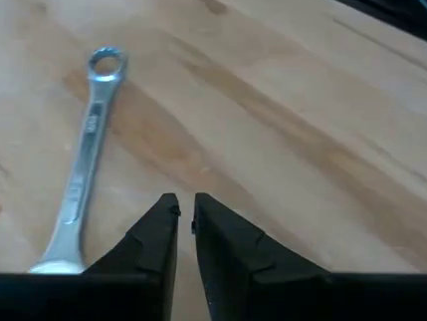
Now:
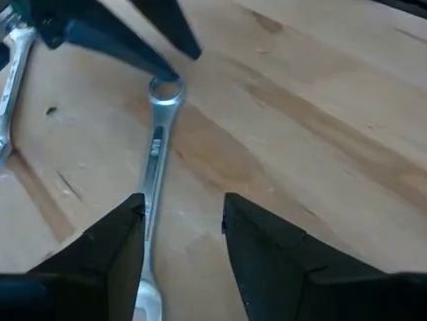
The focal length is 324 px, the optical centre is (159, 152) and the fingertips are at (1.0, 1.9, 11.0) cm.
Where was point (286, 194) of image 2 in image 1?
[220, 173]
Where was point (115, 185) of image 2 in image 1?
[46, 162]
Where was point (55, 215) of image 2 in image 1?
out of view
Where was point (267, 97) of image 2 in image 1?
[208, 77]
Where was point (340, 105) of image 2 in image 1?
[277, 87]
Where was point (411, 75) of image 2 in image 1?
[344, 62]
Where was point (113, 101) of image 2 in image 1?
[50, 76]
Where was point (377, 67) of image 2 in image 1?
[314, 53]
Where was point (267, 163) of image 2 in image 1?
[204, 143]
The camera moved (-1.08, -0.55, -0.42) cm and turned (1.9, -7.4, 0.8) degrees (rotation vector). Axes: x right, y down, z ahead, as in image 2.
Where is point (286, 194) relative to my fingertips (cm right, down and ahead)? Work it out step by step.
Same point in image 1: (220, 173)
Lens distortion: small
Corrected for the turn = (220, 173) rotated by (-1.9, 7.4, -0.8) degrees = (265, 184)
Parallax in x = 265 − 286 = -21 px
Pixels from centre = 265 − 159 = 106 px
Depth = (focal length × move right − pixels from centre × move ahead) / parallax = (324 × (-1.08) − 106 × (-0.42)) / (-21) = (-349.92 − (-44.52)) / (-21) = -305.4 / (-21) = 14.5 cm
Right of the camera = (x − centre x) × depth / focal length = (286 − 159) × 14.5 / 324 = 5.7 cm
Down from the camera = (y − centre y) × depth / focal length = (194 − 152) × 14.5 / 324 = 1.9 cm
Offset = (right, down, depth) − fingertips = (5.7, 1.9, 14.5) − (1.0, 1.9, 11.0) = (4.7, 0.0, 3.5) cm
Is that point where the fingertips would close? no
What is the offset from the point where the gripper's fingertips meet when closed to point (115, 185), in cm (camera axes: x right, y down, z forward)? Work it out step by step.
Same point in image 1: (46, 162)
Lens distortion: small
Corrected for the turn = (46, 162) rotated by (-1.9, 7.4, -0.8) degrees = (91, 173)
Parallax in x = 91 − 115 = -24 px
Pixels from centre = 91 − 159 = -68 px
Depth = (focal length × move right − pixels from centre × move ahead) / parallax = (324 × (-1.08) − (-68) × (-0.42)) / (-24) = (-349.92 − 28.56) / (-24) = -378.48 / (-24) = 15.8 cm
Right of the camera = (x − centre x) × depth / focal length = (115 − 159) × 15.8 / 324 = -2.1 cm
Down from the camera = (y − centre y) × depth / focal length = (185 − 152) × 15.8 / 324 = 1.6 cm
Offset = (right, down, depth) − fingertips = (-2.1, 1.6, 15.8) − (1.0, 1.9, 11.0) = (-3.1, -0.3, 4.8) cm
Is that point where the fingertips would close? no
